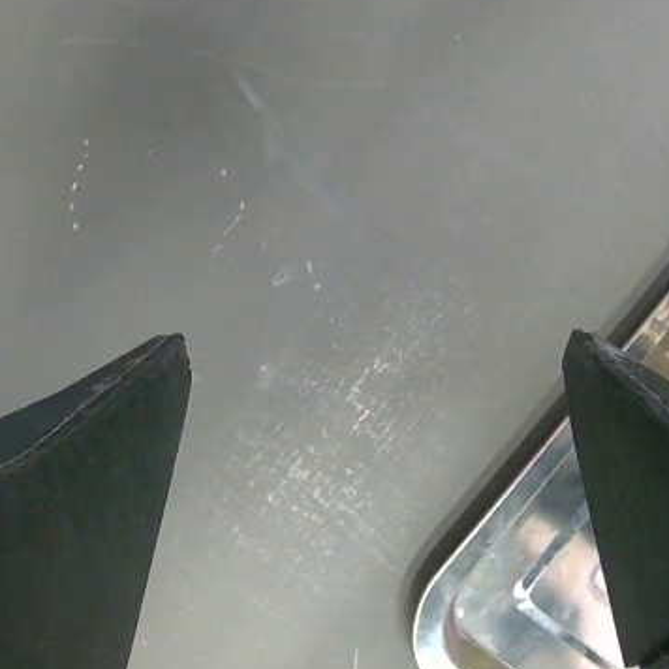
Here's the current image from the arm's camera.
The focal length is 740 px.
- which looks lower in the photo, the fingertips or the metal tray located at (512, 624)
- The metal tray located at (512, 624).
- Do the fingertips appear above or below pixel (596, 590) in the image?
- Above.
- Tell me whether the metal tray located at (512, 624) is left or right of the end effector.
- Right.
